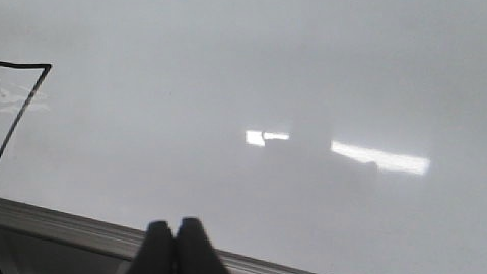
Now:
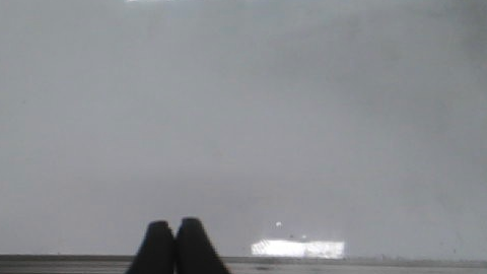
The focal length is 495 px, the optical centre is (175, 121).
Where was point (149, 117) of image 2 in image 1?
[291, 131]
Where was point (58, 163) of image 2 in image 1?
[197, 159]
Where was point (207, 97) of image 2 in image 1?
[354, 123]
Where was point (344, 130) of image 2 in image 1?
out of view
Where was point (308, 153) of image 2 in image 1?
[451, 200]
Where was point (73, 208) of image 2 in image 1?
[206, 202]
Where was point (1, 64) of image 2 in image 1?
[152, 52]
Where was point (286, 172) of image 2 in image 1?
[422, 213]
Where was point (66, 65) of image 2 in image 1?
[215, 64]
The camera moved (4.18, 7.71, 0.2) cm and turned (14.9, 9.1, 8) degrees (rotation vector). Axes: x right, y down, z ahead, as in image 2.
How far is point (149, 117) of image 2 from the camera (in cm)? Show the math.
In image 1: (291, 131)
Lens distortion: small
With the camera's turn undone = (291, 131) rotated by (-14.9, -9.1, -8) degrees = (222, 250)
Shift in y = 250 - 117 = 133 px
Pixels from centre = 250 - 121 = 129 px
Depth = (focal length * move down - pixels from centre * move ahead) / shift = (495 * 7.71 - 129 * 0.2) / 133 = (3816.45 - 25.8) / 133 = 3790.65 / 133 = 28.5 cm
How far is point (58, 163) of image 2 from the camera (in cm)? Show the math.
In image 1: (197, 159)
Lens distortion: small
With the camera's turn undone = (197, 159) rotated by (-14.9, -9.1, -8) degrees = (132, 297)
Shift in y = 297 - 163 = 134 px
Pixels from centre = 297 - 121 = 176 px
Depth = (focal length * move down - pixels from centre * move ahead) / shift = (495 * 7.71 - 176 * 0.2) / 134 = (3816.45 - 35.2) / 134 = 3781.25 / 134 = 28.2 cm
